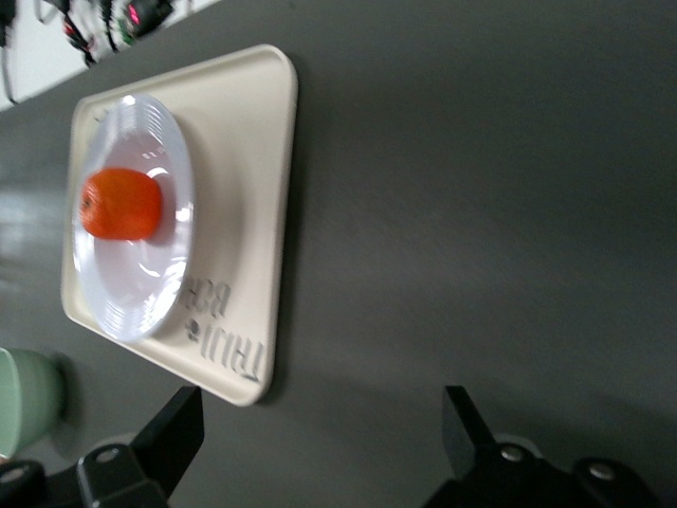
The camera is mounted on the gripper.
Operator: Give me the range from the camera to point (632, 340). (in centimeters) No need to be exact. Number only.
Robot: 17
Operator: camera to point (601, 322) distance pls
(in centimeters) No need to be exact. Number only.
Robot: 18
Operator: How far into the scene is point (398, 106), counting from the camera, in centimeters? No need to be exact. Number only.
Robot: 24
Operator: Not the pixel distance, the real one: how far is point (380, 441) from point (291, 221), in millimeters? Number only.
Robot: 155
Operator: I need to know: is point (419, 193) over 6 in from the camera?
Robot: Yes.
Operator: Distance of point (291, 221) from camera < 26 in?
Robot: Yes.
